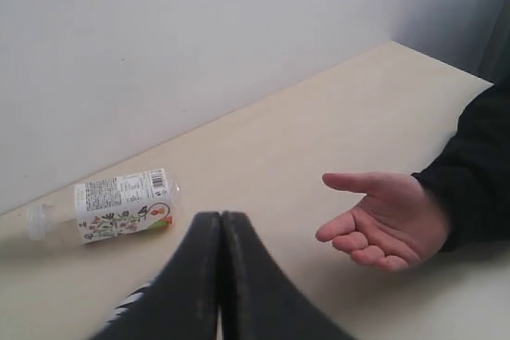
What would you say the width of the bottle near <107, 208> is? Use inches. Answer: It measures about 2.7 inches.
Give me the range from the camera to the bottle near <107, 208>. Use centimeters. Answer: Approximately 53.5 centimeters.
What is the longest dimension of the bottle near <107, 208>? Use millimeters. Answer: I'd say 176 millimeters.
